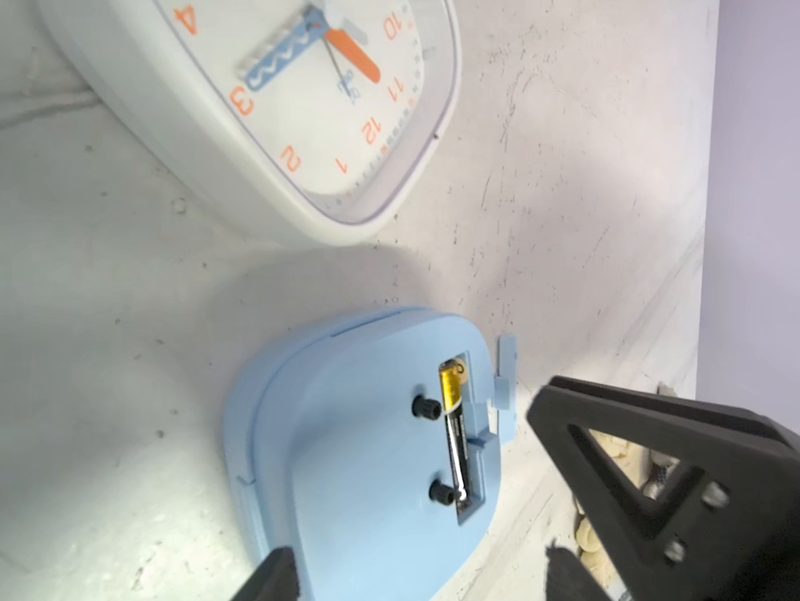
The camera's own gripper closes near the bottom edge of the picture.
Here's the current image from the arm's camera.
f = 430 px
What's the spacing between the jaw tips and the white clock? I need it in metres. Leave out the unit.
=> 0.114
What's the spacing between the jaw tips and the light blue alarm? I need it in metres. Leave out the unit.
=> 0.035
